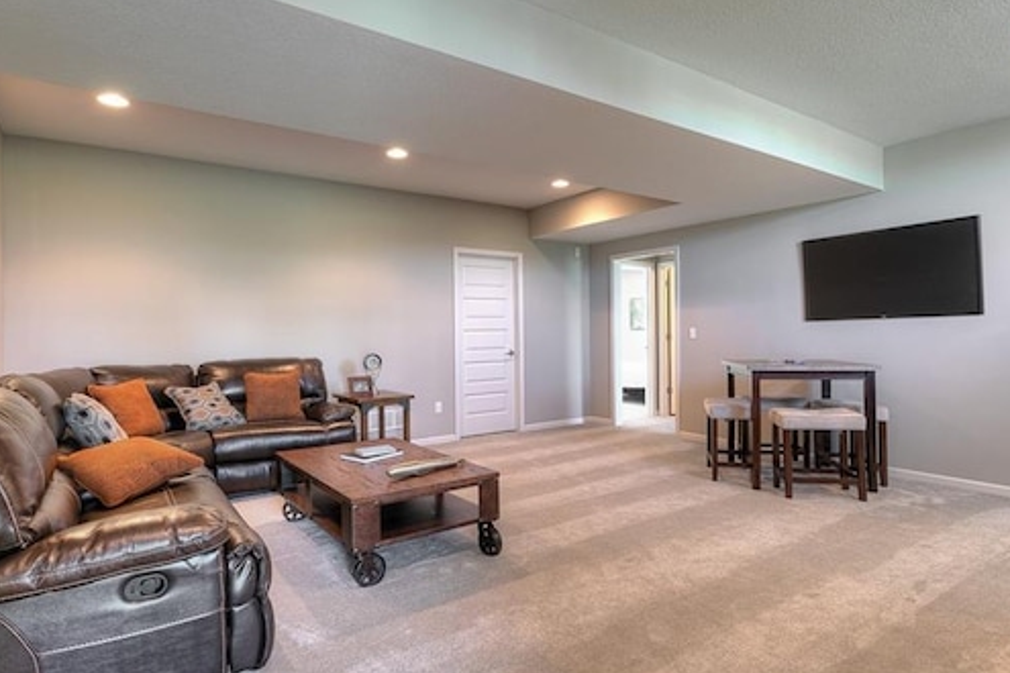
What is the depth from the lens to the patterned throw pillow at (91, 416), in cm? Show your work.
Edge pixels: (66, 431), (126, 431)
True size parallel to the image plane ≈ 31.7 cm
Apparent size = 126 - 66 = 60 px
Focal length ≈ 560 px
Depth = focal length · true size / apparent size = 560 · 31.7 / 60 = 295.9 cm
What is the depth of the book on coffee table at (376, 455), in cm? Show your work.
Edge pixels: (342, 460), (400, 448)
True size parallel to the image plane ≈ 34.0 cm
Apparent size = √((400 - 342)² + (460 - 448)²) = 59 px
Depth = focal length · true size / apparent size = 560 · 34.0 / 59 = 322.7 cm
